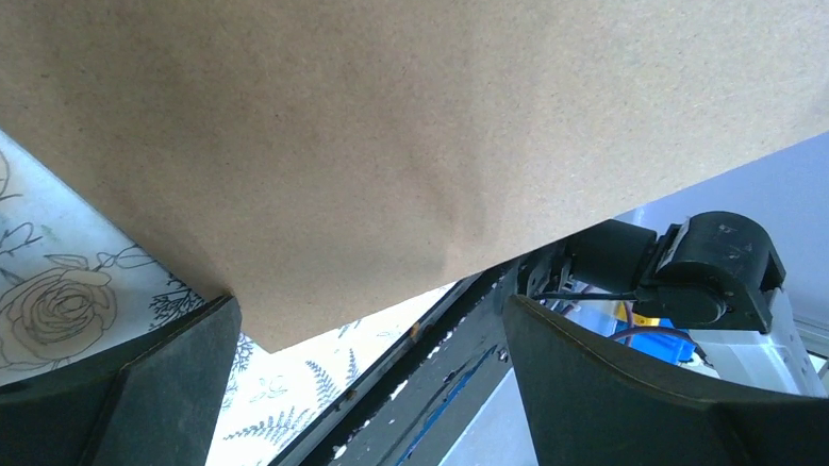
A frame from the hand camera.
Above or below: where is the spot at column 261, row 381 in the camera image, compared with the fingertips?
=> below
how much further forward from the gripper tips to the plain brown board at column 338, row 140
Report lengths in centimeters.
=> ~3.1 cm
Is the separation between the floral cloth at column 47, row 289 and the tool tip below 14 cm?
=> yes
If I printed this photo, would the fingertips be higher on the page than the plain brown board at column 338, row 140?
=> no
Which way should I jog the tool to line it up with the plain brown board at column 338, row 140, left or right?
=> left
